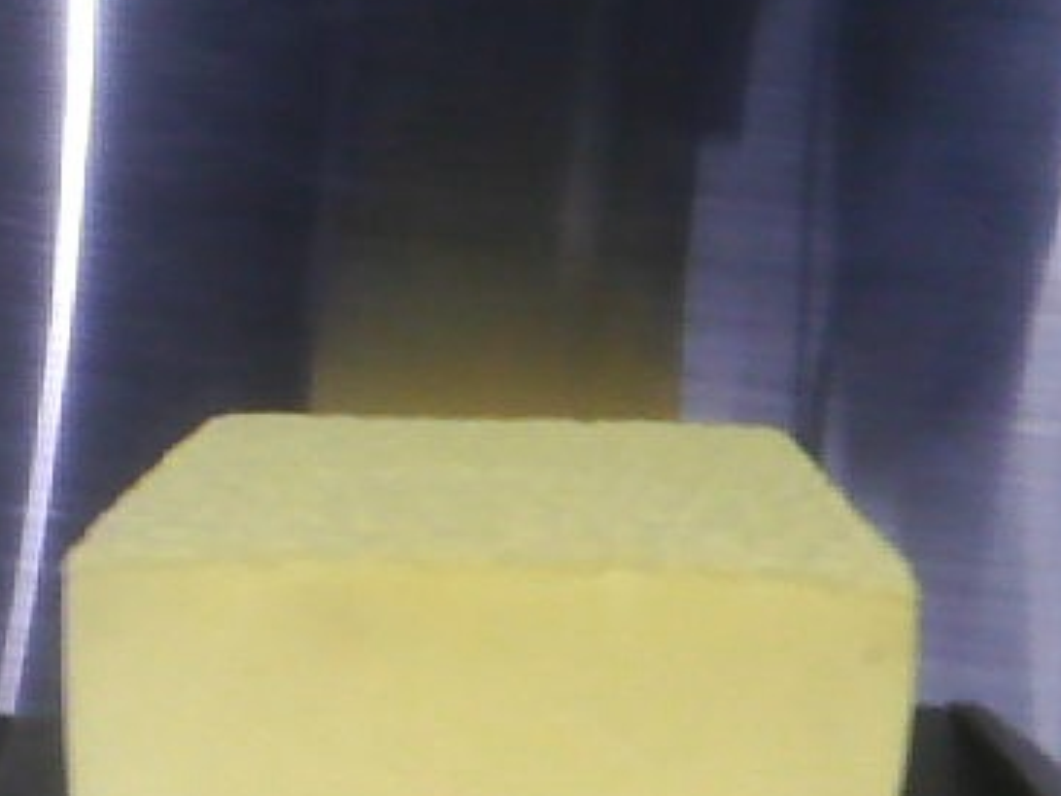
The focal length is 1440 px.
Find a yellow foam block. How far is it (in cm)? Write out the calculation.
Location: (491, 736)
Edges: (71, 791), (896, 791)
Size in the image = 896 - 71 = 825 px
Actual size ≈ 4.8 cm
Depth = focal length × actual size / size in the image = 1440 × 4.8 / 825 = 8.4 cm
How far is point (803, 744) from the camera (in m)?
0.082
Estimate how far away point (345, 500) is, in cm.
9.2
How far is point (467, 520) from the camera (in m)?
0.088
